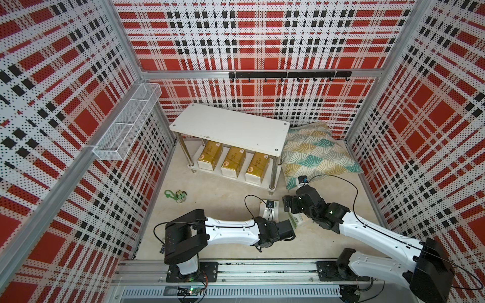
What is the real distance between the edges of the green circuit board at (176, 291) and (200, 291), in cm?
11.6
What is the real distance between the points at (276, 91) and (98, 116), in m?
0.805
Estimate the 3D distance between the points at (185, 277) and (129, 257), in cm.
38.2
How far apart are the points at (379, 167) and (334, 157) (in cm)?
27.1
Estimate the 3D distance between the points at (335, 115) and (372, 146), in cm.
28.4
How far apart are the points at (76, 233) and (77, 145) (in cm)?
27.9
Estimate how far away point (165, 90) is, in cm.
100.4
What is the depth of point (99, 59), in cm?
69.0
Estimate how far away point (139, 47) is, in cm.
83.4
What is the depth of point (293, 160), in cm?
93.7
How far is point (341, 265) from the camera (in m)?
0.662
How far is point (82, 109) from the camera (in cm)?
61.6
